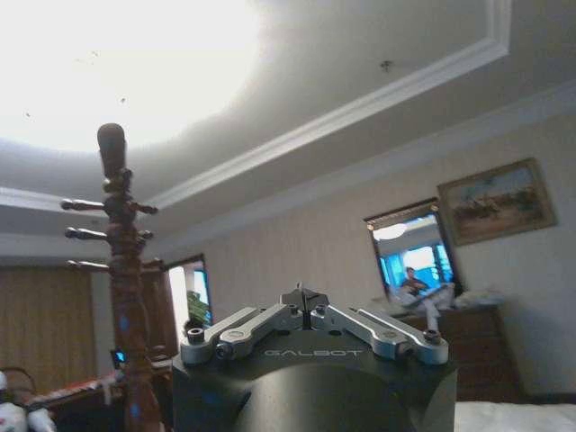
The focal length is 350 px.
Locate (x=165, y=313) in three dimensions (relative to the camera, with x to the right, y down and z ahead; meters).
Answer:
(-1.762, 1.398, 5.226)

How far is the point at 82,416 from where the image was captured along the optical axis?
9.050 ft

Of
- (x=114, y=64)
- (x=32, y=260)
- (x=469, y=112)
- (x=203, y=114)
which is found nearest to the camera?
(x=114, y=64)

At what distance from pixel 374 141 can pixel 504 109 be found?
3.943ft

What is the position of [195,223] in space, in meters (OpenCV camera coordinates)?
(-1.228, 0.056, 4.924)

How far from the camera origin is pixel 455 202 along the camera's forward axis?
335.6cm

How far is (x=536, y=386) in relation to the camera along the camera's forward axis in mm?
2875

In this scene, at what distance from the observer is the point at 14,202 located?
3.135m

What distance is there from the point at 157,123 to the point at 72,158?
2.710 feet

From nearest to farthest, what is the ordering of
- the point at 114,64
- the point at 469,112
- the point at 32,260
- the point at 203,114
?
the point at 114,64, the point at 203,114, the point at 469,112, the point at 32,260

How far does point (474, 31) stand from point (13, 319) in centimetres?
548.7

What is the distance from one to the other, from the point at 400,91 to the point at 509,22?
804mm

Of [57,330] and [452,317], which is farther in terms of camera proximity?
[57,330]

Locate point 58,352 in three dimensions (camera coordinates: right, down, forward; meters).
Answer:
(-2.898, 1.711, 4.503)

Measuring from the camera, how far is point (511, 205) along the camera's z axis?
311.2 centimetres

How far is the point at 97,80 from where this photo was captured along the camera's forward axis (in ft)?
6.579

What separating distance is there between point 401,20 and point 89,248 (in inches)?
176.04

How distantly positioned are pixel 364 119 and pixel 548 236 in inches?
72.71

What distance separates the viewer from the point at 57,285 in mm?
4731

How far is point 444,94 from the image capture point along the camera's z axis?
9.028 ft

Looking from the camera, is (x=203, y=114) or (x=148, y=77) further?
(x=203, y=114)

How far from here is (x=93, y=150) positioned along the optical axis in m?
2.753

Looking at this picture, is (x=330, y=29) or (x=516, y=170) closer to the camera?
(x=330, y=29)
